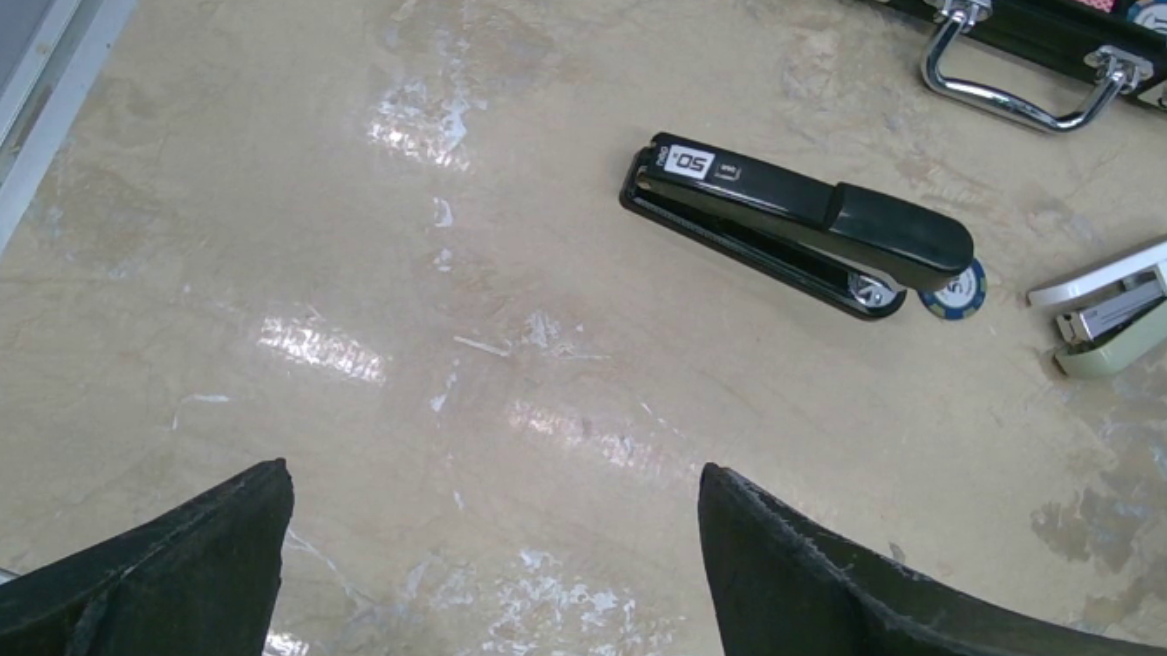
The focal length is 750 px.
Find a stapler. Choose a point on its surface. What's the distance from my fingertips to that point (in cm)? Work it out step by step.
Where the fingertips would meet: at (494, 480), depth ~ 14.8 cm
Stapler: at (845, 241), depth ~ 31.8 cm
Forward = object depth - fingertip depth = 31.8 - 14.8 = 17.0 cm
Right of the fingertips ~ 14.0 cm
Down from the fingertips ~ -7.3 cm
Straight-line distance = sqrt(forward**2 + right**2 + down**2) = sqrt(17.0**2 + 14.0**2 + (-7.3)**2) = 23.2 cm
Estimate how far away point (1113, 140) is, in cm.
41.6
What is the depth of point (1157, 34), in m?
0.379
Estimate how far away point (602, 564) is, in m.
0.342
